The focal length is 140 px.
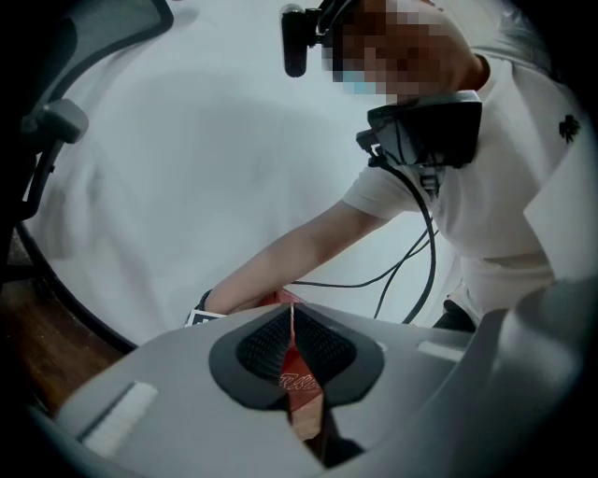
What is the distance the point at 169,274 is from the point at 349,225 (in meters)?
0.41

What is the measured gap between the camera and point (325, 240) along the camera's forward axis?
0.24m

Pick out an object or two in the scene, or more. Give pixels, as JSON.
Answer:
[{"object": "red box", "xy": [301, 386]}]

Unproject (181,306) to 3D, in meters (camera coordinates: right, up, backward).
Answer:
(-0.310, -0.180, -0.285)

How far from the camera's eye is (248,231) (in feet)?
1.06

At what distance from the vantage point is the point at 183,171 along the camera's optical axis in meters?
0.23

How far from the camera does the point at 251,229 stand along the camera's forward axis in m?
0.33

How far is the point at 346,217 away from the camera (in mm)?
232

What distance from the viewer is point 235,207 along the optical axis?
29.9 cm

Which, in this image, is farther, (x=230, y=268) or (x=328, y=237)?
(x=230, y=268)

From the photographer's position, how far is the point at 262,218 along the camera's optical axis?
1.083 feet

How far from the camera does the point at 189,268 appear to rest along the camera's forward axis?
0.28m

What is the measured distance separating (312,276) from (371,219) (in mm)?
257

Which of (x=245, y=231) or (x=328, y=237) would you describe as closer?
(x=328, y=237)

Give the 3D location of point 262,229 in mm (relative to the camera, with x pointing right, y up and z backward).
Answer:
(-91, 22, -335)

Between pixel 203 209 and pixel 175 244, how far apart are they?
0.342 ft

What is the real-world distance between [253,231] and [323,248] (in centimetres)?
17.8
